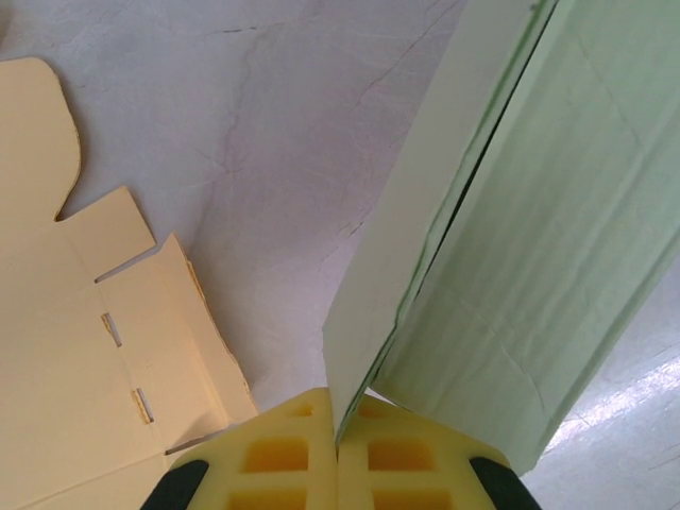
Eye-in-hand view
Pixel (625,383) to pixel (312,432), how far? (Unit: inches) Roughly is fine.
7
Is pixel (640,233) more than 1.3 in from where the picture was taken? Yes or no?
yes
How far into the scene is pixel (160,253), counting from the camera? (Unit: inches) Roughly is fine.
9
What depth would a depth sensor at the camera report for pixel (625,383)? (Unit: inches) Roughly is fine.
7
Compared with pixel (296,240), is pixel (269,462) closer to the camera? Yes or no?
yes
How far is pixel (269,462) from pixel (640,233)? (Unit: inches) Roughly is fine.
3
In this photo, does pixel (459,87) lie less than 1.4 in from the point the shot was taken from? Yes or no?
no
